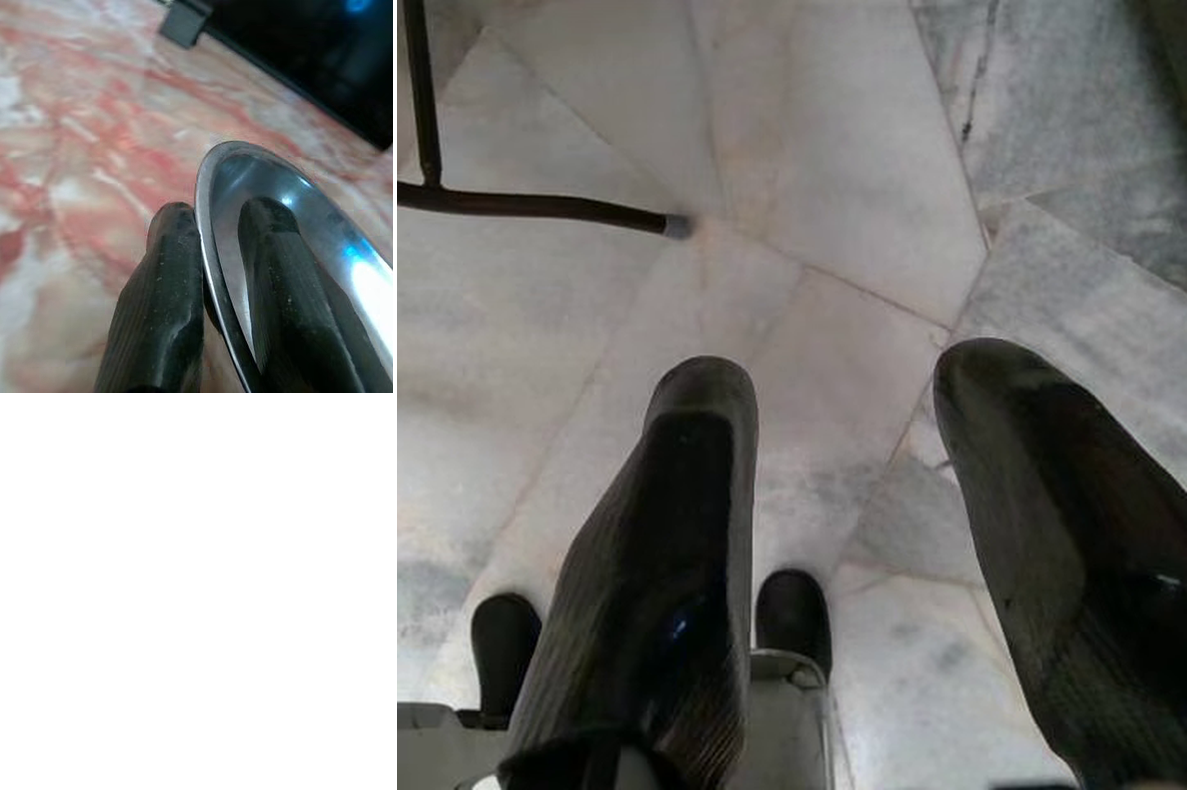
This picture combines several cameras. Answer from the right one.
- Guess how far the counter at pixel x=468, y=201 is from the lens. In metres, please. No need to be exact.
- About 0.58 metres from the camera.
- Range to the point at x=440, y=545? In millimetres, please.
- 669 millimetres or so.
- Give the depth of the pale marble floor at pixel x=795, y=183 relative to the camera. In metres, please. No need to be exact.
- It's 0.70 metres away.
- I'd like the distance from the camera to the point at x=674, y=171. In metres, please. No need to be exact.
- 0.71 metres.
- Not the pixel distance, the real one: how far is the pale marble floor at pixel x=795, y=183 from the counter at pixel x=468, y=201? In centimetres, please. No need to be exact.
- About 32 centimetres.
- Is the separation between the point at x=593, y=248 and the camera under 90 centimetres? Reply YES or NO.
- YES
